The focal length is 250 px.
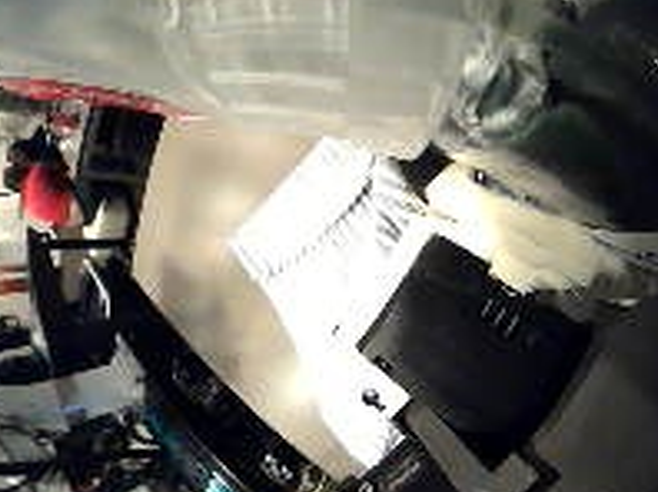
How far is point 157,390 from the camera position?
34.2cm

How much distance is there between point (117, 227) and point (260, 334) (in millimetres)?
1868

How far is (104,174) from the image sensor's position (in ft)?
3.053

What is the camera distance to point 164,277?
1.343 feet

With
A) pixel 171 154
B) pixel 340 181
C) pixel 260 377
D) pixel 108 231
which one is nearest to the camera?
pixel 340 181

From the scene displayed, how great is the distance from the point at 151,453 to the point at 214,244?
0.473 meters

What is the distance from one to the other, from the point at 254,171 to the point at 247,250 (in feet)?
0.347

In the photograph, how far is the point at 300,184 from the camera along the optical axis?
27.0 centimetres

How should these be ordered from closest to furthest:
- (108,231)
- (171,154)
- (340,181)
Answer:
1. (340,181)
2. (171,154)
3. (108,231)

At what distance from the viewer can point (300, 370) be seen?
28.5 centimetres

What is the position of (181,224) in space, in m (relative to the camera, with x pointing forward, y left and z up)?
(0.385, 0.249, 0.041)

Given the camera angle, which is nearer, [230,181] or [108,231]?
[230,181]

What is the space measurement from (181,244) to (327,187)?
28.6 centimetres

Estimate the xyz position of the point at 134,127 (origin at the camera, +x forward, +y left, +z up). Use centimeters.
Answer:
(159.5, 154.6, 101.3)

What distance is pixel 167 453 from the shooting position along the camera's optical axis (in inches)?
13.63

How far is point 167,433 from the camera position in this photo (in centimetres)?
33.6

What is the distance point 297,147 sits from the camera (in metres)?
0.285

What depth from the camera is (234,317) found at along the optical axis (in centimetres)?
33.0

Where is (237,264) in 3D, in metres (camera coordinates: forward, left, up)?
(0.327, 0.123, -0.024)

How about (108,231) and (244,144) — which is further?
(108,231)

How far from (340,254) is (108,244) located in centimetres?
138.4

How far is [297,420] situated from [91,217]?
2.006 metres

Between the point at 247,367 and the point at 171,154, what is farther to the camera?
the point at 171,154
